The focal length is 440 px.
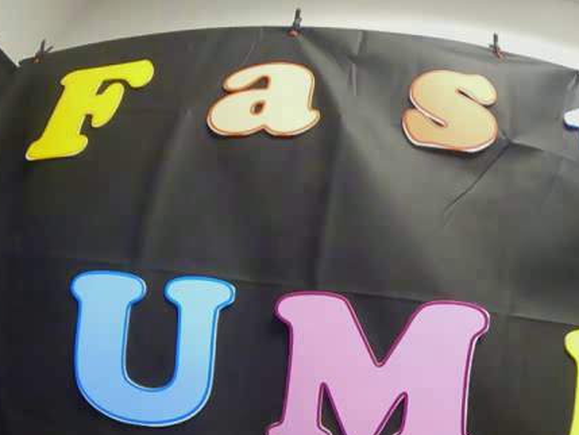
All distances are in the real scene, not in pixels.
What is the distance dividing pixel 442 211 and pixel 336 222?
20.2cm

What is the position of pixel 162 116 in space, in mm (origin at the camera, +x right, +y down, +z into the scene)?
(-305, -287, 993)

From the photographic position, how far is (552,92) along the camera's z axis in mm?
944

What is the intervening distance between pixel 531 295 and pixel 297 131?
60.1 centimetres

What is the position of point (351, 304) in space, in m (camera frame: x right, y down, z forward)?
(0.106, 0.168, 0.719)

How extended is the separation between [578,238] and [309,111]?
2.119ft

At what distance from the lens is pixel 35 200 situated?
83.3cm

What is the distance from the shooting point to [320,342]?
690 millimetres

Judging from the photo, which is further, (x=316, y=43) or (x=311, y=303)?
(x=316, y=43)

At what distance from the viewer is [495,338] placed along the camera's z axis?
65.3 centimetres

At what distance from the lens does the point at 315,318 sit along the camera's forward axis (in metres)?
0.711

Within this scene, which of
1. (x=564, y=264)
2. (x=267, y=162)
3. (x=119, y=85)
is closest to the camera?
(x=564, y=264)

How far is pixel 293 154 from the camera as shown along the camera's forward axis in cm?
89.0

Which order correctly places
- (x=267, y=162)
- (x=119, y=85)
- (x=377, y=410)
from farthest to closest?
(x=119, y=85), (x=267, y=162), (x=377, y=410)

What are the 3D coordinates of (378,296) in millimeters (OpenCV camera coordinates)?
(153, 152, 718)

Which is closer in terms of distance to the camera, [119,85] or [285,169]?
[285,169]

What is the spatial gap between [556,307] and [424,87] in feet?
2.088

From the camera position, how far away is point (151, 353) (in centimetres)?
73.4

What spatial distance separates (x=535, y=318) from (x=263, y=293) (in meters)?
0.495

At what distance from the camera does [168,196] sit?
2.901ft

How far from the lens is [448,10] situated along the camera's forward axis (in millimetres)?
1201

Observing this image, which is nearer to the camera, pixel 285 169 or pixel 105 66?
pixel 285 169

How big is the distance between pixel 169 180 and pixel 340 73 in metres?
0.482
